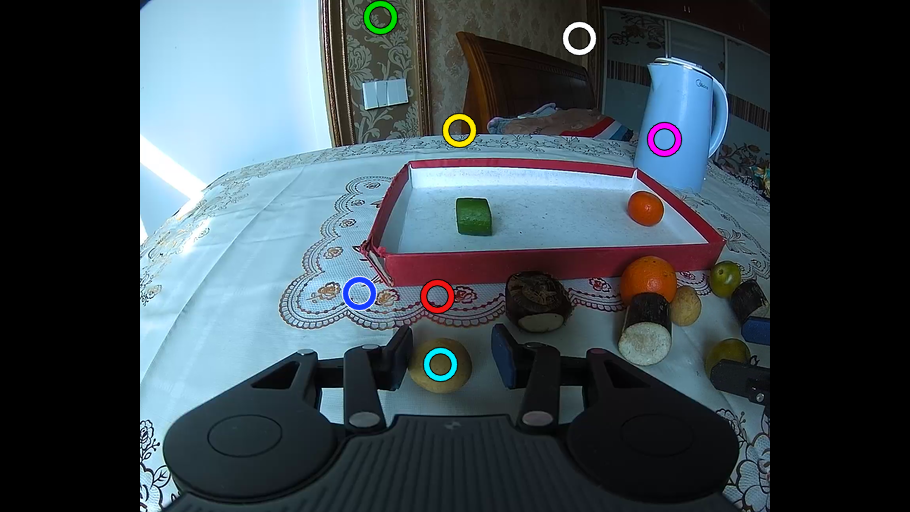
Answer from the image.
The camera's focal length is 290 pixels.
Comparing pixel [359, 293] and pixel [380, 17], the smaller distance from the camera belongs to pixel [359, 293].
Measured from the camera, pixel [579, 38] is 188 centimetres away.
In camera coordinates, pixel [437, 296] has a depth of 20 centimetres.
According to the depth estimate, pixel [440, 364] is 12 centimetres from the camera.
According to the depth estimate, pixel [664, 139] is 37 centimetres from the camera.
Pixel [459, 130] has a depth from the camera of 122 centimetres.
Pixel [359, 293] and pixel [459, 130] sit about 119 centimetres from each other.
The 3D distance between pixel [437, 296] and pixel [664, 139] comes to 47 centimetres.
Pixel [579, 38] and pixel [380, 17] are 219 centimetres apart.
